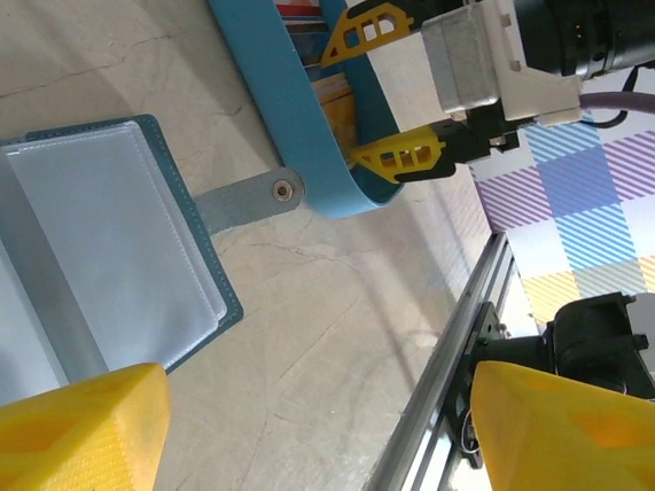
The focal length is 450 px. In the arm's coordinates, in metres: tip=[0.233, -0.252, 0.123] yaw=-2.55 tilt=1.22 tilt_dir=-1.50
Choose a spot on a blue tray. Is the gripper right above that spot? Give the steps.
Blue tray: pixel (338, 192)
Going straight down, the gripper lands at: (63, 416)
Offset right in the picture ≈ 0.114 m
Offset up in the picture ≈ 0.128 m
Picture right, in the arm's axes = (cos(yaw), sin(yaw)) = (cos(-2.55), sin(-2.55)) = (-0.830, -0.558)
Picture up, in the arm's axes = (-sin(yaw), cos(yaw)) = (0.558, -0.830)
Move = offset right × picture right + offset up × picture up = 0.114 × (-0.830, -0.558) + 0.128 × (0.558, -0.830) = (-0.023, -0.170) m
New position = tip + move = (0.233, -0.252) + (-0.023, -0.170) = (0.210, -0.422) m
Distance to move = √((-0.023)² + (-0.170)²) = 0.172 m
Lined up (within 0.02 m)? 0.172 ≥ 0.02, so no
